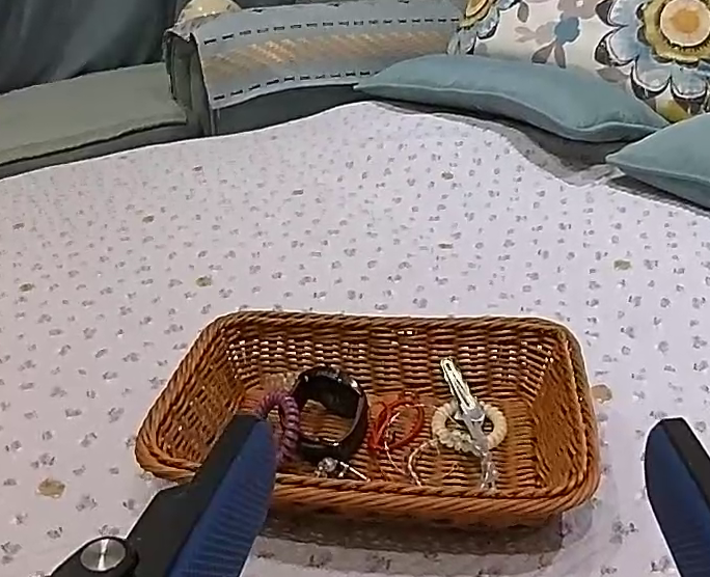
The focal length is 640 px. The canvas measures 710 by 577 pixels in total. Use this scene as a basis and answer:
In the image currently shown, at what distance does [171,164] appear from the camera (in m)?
1.09

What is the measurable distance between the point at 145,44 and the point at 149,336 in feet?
6.81

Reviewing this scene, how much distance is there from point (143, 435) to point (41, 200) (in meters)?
0.72

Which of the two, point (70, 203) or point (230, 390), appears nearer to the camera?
point (230, 390)

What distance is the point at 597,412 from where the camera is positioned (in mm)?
469

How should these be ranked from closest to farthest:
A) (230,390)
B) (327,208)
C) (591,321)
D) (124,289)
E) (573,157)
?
(230,390)
(591,321)
(124,289)
(327,208)
(573,157)

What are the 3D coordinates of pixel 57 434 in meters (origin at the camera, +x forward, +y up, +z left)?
(0.473, -0.119, 0.247)

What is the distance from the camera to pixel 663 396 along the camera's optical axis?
478 millimetres

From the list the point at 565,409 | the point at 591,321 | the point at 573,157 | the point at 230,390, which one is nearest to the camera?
the point at 565,409

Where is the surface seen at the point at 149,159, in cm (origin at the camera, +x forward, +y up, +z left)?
(112.8, 23.3, 38.7)

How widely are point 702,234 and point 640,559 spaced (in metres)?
0.52

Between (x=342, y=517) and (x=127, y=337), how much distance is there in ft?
1.04

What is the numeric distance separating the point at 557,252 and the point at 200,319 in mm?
419

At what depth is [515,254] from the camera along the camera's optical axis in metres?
0.75

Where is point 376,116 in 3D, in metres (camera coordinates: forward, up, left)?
(1.261, 0.347, -0.038)

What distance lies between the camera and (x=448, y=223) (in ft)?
2.77

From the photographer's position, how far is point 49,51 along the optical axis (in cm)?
213.4

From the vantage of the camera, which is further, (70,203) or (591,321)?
(70,203)

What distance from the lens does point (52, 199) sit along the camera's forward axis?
3.144 feet

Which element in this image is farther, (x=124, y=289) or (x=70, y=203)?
(x=70, y=203)

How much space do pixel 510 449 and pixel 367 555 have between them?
0.425ft

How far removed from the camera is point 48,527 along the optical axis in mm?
385

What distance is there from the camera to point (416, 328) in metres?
0.50
